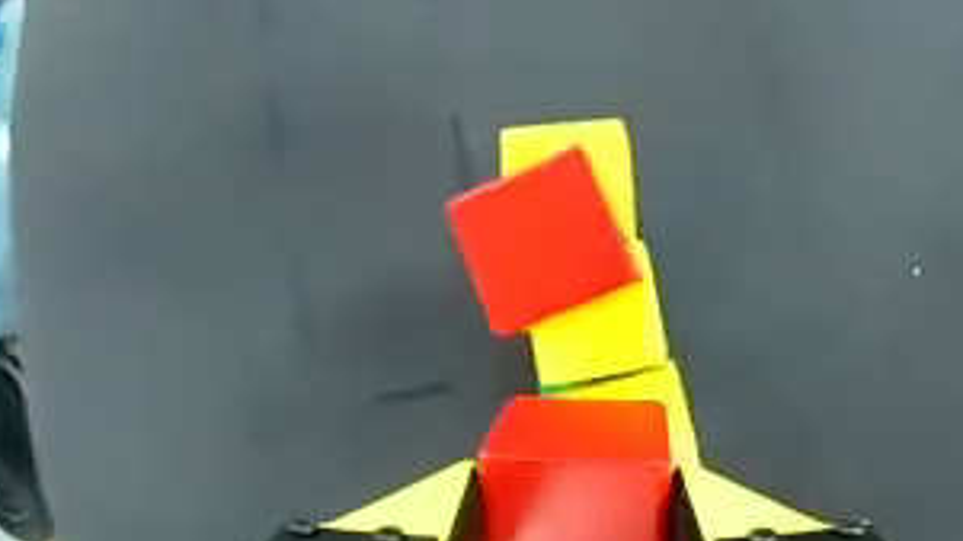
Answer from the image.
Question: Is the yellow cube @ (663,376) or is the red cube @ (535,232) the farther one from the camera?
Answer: yellow cube

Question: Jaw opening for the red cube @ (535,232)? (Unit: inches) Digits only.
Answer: 1.2

